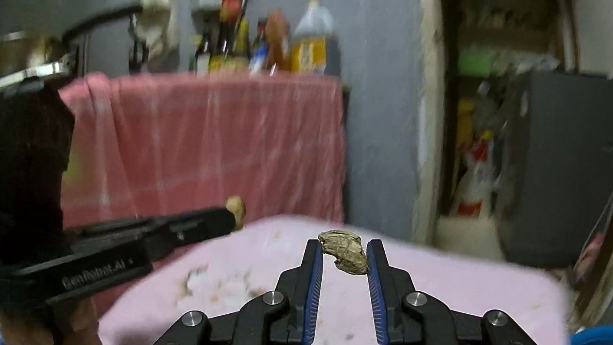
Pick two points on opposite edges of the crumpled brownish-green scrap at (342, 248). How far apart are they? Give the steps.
Physical size ~ 2.3 cm
Opposite edges: (336, 230), (351, 274)
Apparent size = sqrt((351 - 336)**2 + (274 - 230)**2) = 46 px
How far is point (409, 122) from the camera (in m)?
0.692
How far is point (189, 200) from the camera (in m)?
0.344
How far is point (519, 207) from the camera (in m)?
0.904
